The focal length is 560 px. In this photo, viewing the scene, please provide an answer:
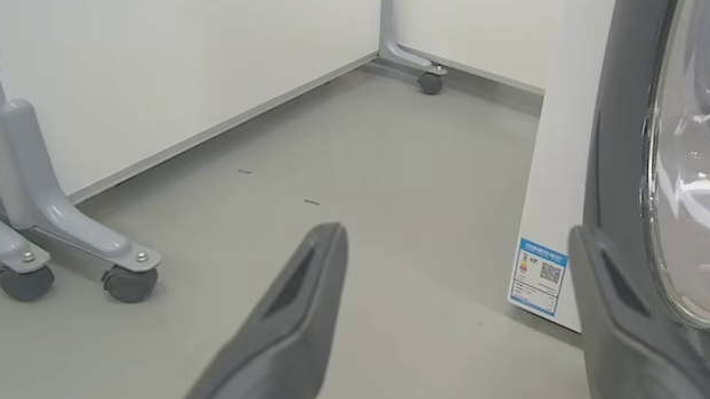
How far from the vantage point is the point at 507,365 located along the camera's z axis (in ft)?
2.078

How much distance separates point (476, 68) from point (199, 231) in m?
0.730

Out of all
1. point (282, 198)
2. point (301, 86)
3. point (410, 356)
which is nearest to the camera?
point (410, 356)

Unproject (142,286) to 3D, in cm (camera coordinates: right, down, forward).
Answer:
(-22.9, 9.6, 67.4)

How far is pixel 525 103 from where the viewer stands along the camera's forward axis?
4.008 ft

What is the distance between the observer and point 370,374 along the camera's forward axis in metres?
0.615

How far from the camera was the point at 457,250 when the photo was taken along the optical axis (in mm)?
799

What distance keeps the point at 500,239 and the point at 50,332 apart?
1.851ft

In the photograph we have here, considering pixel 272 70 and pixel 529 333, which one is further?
pixel 272 70

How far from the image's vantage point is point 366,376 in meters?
0.612

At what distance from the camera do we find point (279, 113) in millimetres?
1095

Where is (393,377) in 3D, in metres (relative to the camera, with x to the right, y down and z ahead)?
(0.043, 0.194, 0.614)

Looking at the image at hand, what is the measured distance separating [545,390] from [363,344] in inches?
8.33

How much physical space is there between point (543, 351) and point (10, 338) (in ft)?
1.850

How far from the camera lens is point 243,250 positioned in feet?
2.489

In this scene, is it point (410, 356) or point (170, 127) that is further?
point (170, 127)

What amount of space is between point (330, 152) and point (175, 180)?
0.250 meters

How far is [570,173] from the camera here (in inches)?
23.71

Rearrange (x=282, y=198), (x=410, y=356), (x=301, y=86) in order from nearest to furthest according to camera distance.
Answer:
(x=410, y=356)
(x=282, y=198)
(x=301, y=86)

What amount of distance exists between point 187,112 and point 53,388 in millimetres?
505

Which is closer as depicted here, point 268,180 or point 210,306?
point 210,306

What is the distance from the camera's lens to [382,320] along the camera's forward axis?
0.681 m

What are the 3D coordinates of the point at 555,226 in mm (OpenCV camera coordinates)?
(236, 32, 631)
